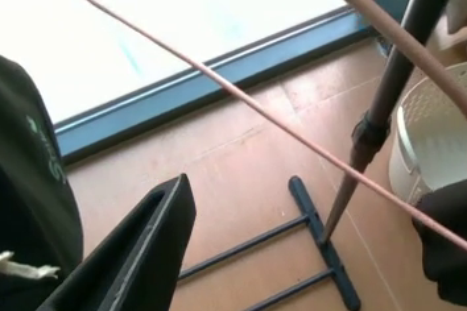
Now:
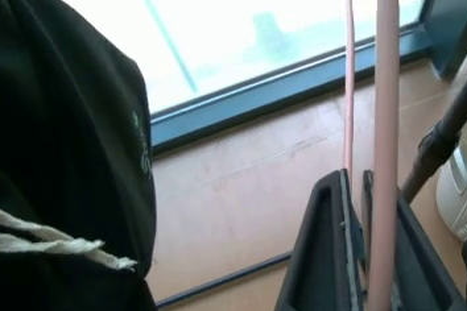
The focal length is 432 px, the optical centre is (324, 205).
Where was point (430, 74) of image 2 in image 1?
[376, 53]
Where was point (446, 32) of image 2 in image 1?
[390, 8]
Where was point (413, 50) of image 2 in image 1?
[355, 31]
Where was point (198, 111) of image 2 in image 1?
[138, 104]
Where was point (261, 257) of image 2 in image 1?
[218, 250]
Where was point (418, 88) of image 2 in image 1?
[365, 68]
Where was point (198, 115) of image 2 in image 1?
[139, 108]
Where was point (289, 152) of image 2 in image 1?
[239, 140]
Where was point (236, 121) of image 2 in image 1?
[181, 112]
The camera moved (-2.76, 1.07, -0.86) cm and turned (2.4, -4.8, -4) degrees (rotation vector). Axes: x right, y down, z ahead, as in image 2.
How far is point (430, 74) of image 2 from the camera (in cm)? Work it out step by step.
Same point in image 1: (376, 53)
Lens distortion: small
With the camera's turn undone = (376, 53) rotated by (-2.4, 4.8, 4) degrees = (422, 76)
Disparity in x = 422 − 430 = -8 px, too small to triangulate
Estimated depth ≈ 142.0 cm
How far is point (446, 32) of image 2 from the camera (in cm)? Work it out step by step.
Same point in image 1: (390, 8)
Lens distortion: small
With the camera's turn undone = (390, 8) rotated by (-2.4, 4.8, 4) degrees = (439, 33)
Disparity in x = 439 − 446 = -7 px, too small to triangulate
Estimated depth ≈ 126.4 cm
